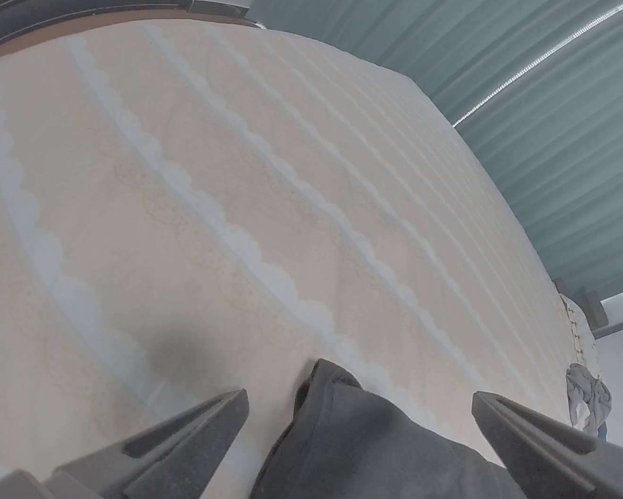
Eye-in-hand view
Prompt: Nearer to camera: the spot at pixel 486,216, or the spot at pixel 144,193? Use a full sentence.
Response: Measured from the camera, the closer of the spot at pixel 486,216 and the spot at pixel 144,193 is the spot at pixel 144,193.

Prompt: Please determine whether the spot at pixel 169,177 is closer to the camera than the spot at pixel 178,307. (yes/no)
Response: no

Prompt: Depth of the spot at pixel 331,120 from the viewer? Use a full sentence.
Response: The spot at pixel 331,120 is at a depth of 27.7 cm.

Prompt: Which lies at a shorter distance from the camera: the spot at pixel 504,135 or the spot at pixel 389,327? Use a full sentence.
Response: Comparing the spot at pixel 504,135 with the spot at pixel 389,327, the nearer to the camera is the spot at pixel 389,327.

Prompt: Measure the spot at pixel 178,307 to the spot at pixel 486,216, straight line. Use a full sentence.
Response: The estimated distance from the spot at pixel 486,216 to the spot at pixel 178,307 is 63.5 cm.

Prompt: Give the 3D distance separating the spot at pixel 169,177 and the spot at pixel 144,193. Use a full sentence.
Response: The direct distance between the spot at pixel 169,177 and the spot at pixel 144,193 works out to 1.8 cm.

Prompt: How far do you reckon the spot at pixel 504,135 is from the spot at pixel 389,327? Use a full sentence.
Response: Going straight from the spot at pixel 504,135 to the spot at pixel 389,327 covers 146.1 cm.

